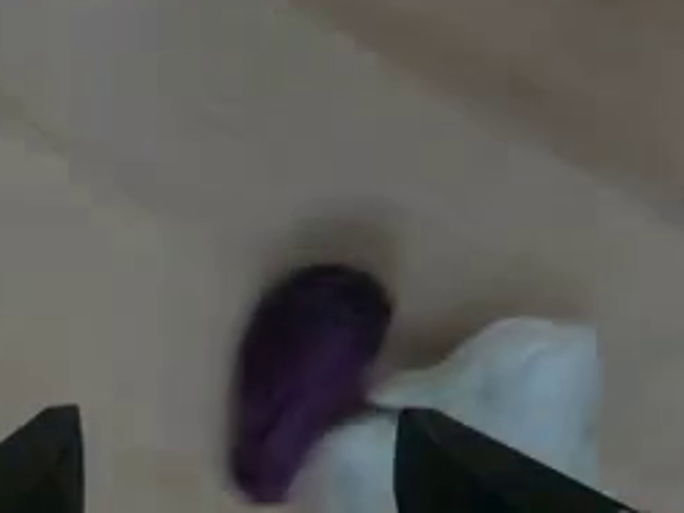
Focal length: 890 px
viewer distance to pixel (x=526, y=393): 16 centimeters
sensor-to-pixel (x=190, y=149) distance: 16 centimeters
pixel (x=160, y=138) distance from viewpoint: 16 centimeters
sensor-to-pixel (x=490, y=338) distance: 17 centimeters
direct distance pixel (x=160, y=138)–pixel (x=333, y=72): 3 centimeters
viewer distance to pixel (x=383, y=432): 17 centimeters
